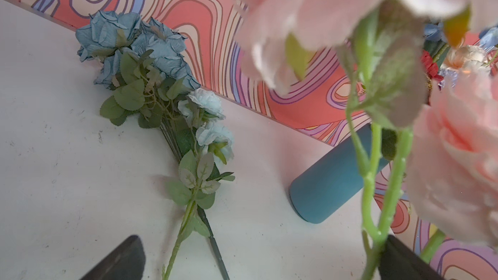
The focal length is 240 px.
- In a mirrored, selfie-style preview of this shot, which way from the green leaf located at 180,193 is the blue vase located at 331,182: right or left?
= left
- If a scanner moves across this frame left to right, which of the blue vase located at 331,182 or the green leaf located at 180,193 gets scanned earlier?
= the green leaf
